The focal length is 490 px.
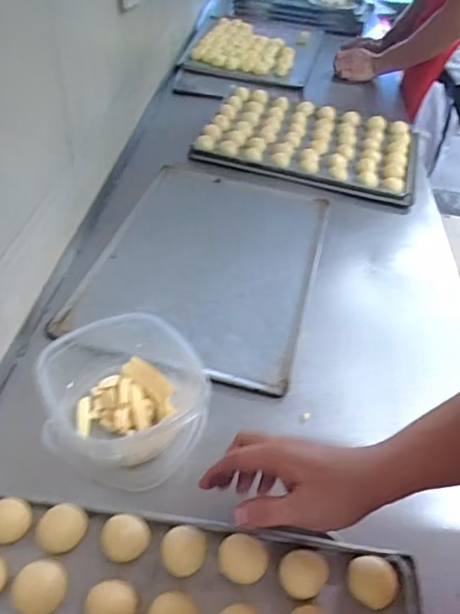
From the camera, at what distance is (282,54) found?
1.473 metres

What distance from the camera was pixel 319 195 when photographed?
0.941 metres

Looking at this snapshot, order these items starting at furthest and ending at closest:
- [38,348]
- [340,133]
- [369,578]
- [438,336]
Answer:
[340,133] → [438,336] → [38,348] → [369,578]

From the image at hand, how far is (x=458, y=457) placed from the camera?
1.208 feet

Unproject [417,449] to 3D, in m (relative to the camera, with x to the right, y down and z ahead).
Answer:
(0.140, 0.107, 0.365)

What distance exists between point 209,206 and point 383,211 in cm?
33.7

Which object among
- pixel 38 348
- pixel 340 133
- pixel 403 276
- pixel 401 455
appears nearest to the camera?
pixel 401 455

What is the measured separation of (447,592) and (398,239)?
586mm

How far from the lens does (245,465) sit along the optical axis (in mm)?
418

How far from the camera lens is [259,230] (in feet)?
2.726

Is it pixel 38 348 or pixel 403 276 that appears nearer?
pixel 38 348

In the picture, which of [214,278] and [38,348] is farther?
[214,278]

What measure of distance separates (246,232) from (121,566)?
22.18 inches

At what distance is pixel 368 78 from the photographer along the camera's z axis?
1465 millimetres

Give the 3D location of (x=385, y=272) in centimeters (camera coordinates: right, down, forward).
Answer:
(25.3, -5.5, 80.4)

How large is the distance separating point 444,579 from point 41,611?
0.364 m

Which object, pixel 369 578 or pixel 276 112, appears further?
pixel 276 112

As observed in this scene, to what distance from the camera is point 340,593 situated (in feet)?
1.330

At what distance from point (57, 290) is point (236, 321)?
0.849 feet

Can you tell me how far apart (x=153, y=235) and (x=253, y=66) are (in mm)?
837

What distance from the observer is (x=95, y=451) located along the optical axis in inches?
16.72

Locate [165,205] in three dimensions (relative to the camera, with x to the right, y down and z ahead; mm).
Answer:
(-118, -183, 886)

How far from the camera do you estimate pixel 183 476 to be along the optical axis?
51.5 centimetres
